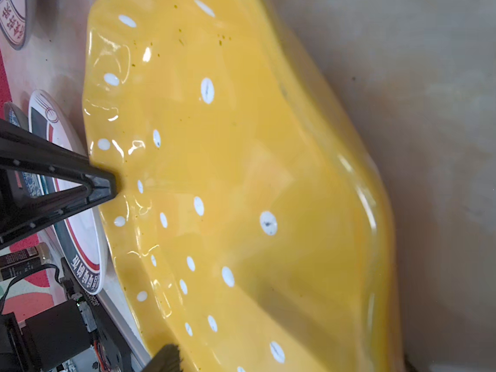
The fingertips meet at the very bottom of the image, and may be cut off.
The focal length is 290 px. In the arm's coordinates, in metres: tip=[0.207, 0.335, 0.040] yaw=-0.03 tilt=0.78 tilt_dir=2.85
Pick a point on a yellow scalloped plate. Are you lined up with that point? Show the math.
Yellow scalloped plate: pixel (249, 216)
Going straight down, the gripper lands at: (295, 338)
Gap right in the picture ~ -0.022 m
Gap up in the picture ~ 0.037 m
Picture right, in the arm's axes = (cos(yaw), sin(yaw)) = (cos(-0.03), sin(-0.03)) = (1.000, -0.030)
Picture up, in the arm's axes = (-sin(yaw), cos(yaw)) = (0.030, 1.000)
Move = gap right * picture right + gap up * picture up = -0.022 * (1.000, -0.030) + 0.037 * (0.030, 1.000) = (-0.021, 0.038) m
Goal = tip + move = (0.207, 0.335) + (-0.021, 0.038) = (0.186, 0.373) m
Length of the move = sqrt((-0.021)**2 + 0.038**2) = 0.043 m
Lined up (within 0.02 m)? 0.043 >= 0.02, so no
